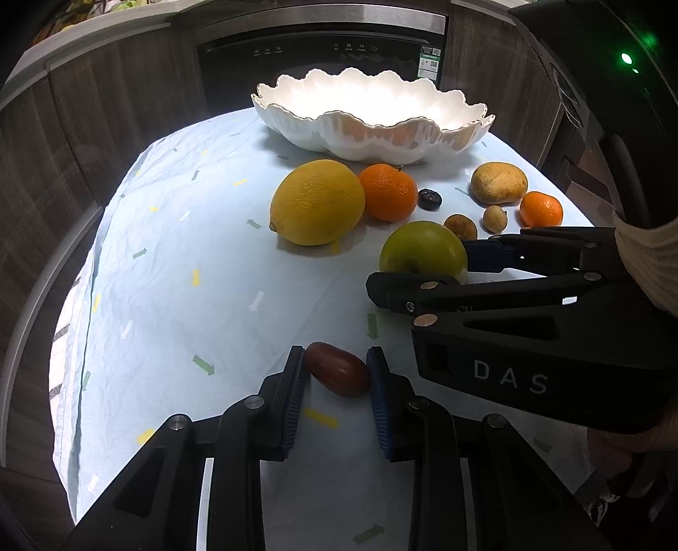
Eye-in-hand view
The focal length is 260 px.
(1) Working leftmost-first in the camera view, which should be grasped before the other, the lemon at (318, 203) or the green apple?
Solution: the lemon
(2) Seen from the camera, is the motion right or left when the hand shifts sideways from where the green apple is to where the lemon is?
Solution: left
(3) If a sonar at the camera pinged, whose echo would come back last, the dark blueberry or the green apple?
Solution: the dark blueberry
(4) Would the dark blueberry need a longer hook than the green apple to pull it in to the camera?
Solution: yes
